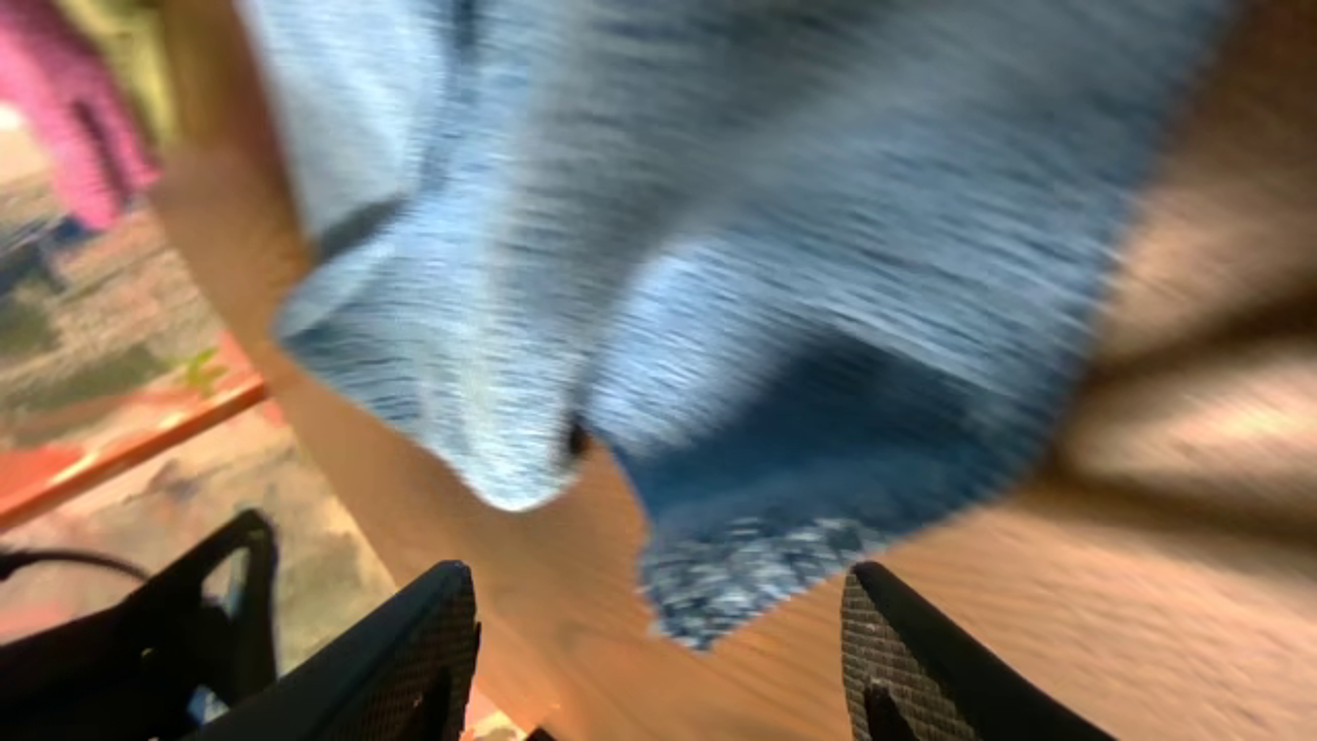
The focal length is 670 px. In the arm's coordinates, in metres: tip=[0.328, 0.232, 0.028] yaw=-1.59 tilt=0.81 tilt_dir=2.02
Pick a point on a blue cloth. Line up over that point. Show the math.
Blue cloth: at (721, 229)
Where the gripper would land: (763, 499)
Gap right in the image ~ -0.024 m
Gap up in the image ~ 0.035 m
Image right, in the arm's axes = (cos(yaw), sin(yaw)) = (cos(-1.59), sin(-1.59)) = (-0.019, -1.000)
Image up, in the arm's axes = (-sin(yaw), cos(yaw)) = (1.000, -0.019)
Move = gap right * image right + gap up * image up = -0.024 * (-0.019, -1.000) + 0.035 * (1.000, -0.019) = (0.035, 0.023) m
Target = tip + move = (0.328, 0.232) + (0.035, 0.023) = (0.363, 0.255) m
Distance to move = sqrt(0.035**2 + 0.023**2) = 0.042 m
Lined up before the move (within 0.02 m)? 0.042 >= 0.02, so no
